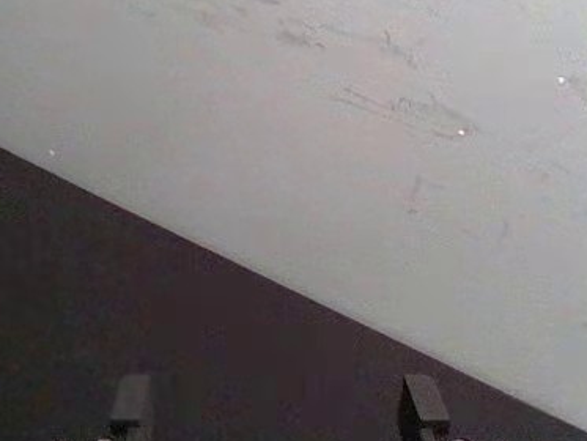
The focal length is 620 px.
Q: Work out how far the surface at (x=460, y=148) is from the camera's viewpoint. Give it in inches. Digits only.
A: 15.6
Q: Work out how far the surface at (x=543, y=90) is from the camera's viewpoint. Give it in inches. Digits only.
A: 14.6
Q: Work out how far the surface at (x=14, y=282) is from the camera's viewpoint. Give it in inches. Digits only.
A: 14.1
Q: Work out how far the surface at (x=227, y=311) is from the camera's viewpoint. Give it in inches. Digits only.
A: 16.0
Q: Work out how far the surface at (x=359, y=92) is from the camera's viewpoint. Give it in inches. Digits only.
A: 15.5
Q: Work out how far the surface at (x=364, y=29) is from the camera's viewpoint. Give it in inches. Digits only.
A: 14.9
